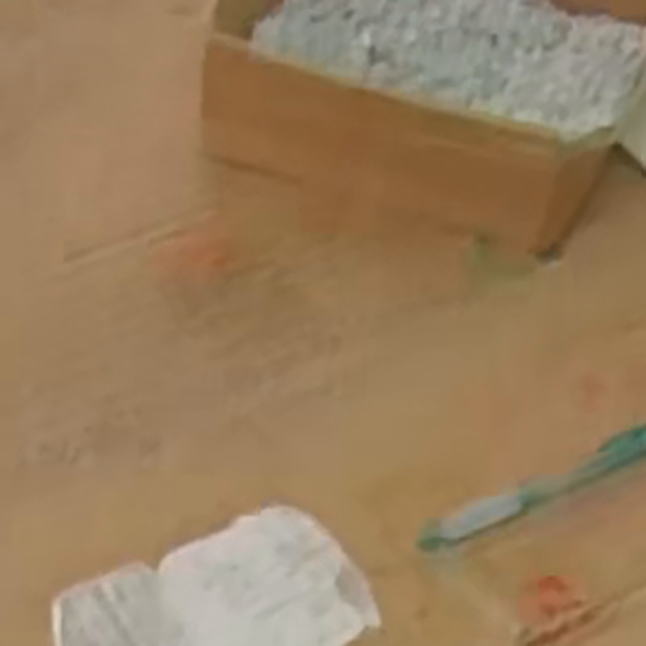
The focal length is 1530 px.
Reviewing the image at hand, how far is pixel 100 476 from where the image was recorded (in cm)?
63.2

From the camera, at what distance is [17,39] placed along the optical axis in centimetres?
83.0

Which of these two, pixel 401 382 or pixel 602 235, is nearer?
pixel 401 382

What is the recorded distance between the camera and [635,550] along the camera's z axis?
0.615 metres

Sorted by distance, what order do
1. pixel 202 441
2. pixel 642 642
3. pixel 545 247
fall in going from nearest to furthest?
pixel 642 642, pixel 202 441, pixel 545 247

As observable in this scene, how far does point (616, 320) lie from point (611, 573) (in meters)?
0.138

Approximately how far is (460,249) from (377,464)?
156 millimetres

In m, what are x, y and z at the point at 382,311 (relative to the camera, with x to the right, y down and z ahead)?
(0.027, -0.005, 0.697)

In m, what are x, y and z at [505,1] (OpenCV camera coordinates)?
(0.101, -0.178, 0.849)

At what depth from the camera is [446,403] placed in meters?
0.655

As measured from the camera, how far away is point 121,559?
603 mm

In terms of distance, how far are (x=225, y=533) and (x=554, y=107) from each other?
30.1 centimetres

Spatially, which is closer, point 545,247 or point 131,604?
point 131,604

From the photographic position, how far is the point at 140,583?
1.940 feet

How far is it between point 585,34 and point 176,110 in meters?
0.226

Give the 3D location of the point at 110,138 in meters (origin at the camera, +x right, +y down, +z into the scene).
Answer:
(-0.108, -0.094, 0.789)

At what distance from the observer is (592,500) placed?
0.630m

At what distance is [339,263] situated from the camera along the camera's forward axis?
29.38 inches

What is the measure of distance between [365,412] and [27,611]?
16.4 cm

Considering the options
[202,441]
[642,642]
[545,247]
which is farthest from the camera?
[545,247]

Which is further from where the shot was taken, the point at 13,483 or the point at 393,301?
the point at 393,301

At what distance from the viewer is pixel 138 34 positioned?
2.771ft

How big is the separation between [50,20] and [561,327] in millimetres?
339
